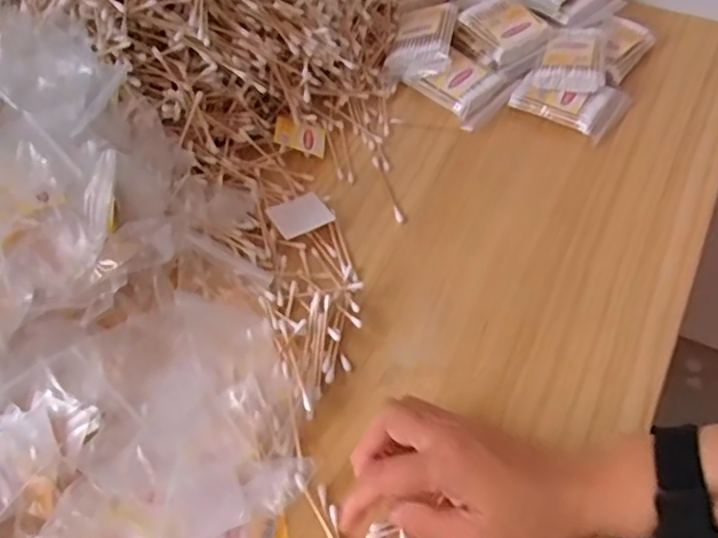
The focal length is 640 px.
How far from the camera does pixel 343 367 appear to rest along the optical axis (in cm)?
43.7

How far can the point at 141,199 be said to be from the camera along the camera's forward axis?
0.45 meters

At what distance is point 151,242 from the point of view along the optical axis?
42.4cm

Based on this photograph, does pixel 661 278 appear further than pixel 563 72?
No

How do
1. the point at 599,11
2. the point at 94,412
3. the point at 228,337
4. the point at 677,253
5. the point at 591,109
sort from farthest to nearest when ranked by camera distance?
the point at 599,11, the point at 591,109, the point at 677,253, the point at 228,337, the point at 94,412

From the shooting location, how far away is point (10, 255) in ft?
1.31

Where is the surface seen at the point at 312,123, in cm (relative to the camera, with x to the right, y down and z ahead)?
(-4.0, -12.6, 55.8)

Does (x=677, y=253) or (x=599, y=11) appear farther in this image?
(x=599, y=11)

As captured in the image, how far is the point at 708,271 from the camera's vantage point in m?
0.91

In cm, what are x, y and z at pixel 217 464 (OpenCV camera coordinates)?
(-8.8, 12.1, 40.0)

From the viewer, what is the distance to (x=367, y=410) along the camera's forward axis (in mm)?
415

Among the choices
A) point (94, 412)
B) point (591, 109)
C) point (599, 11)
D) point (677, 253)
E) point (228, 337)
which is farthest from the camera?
point (599, 11)

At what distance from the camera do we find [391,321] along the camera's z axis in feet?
1.50

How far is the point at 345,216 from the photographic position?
20.16 inches

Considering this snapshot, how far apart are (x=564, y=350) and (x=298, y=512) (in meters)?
0.20

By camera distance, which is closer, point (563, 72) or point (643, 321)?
point (643, 321)

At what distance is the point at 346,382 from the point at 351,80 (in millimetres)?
292

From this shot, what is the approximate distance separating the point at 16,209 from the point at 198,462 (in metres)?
0.20

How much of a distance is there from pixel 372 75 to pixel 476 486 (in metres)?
0.39

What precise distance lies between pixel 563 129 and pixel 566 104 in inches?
0.95

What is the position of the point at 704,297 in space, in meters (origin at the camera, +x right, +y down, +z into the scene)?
(0.501, 0.041, 0.939)

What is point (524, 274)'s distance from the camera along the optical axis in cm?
48.3

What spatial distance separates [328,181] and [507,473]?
289 millimetres
